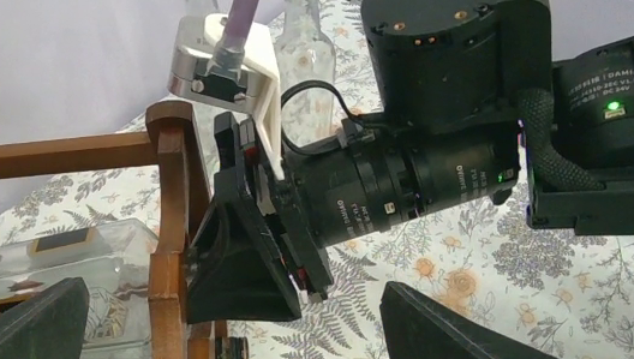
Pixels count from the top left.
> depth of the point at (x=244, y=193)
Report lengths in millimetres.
Looks like 237 mm.
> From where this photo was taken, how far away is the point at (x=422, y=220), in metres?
The camera is 0.595 m from the point at (x=422, y=220).
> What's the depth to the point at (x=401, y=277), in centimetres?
Depth: 54.6 cm.
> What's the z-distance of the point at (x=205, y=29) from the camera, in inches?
About 8.7 in.
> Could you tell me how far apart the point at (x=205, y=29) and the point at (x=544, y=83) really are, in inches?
5.6 in or so.
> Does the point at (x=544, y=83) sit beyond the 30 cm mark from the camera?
no
